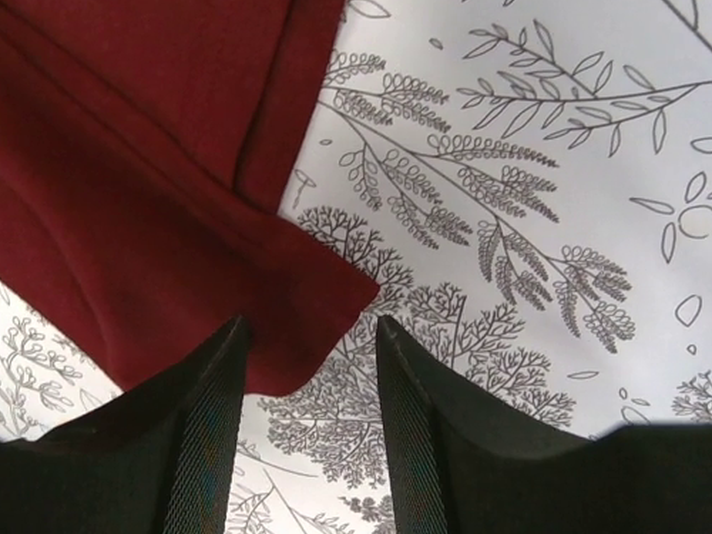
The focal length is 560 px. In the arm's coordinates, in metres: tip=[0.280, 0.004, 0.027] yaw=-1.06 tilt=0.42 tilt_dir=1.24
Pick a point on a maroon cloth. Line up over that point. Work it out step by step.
Maroon cloth: at (91, 79)
Spot straight below the gripper: (324, 297)
Offset right in the picture ≈ -0.063 m
Offset up in the picture ≈ 0.057 m
Picture right, in the arm's axes = (cos(yaw), sin(yaw)) = (cos(-1.06), sin(-1.06)) = (0.489, -0.872)
Picture up, in the arm's axes = (-sin(yaw), cos(yaw)) = (0.872, 0.489)
Move = offset right × picture right + offset up × picture up = -0.063 × (0.489, -0.872) + 0.057 × (0.872, 0.489) = (0.019, 0.083) m
Target = tip + move = (0.280, 0.004) + (0.019, 0.083) = (0.299, 0.087) m
Length of the move = √(0.019² + 0.083²) = 0.085 m
Already lined up (within 0.02 m)? 0.085 ≥ 0.02, so no
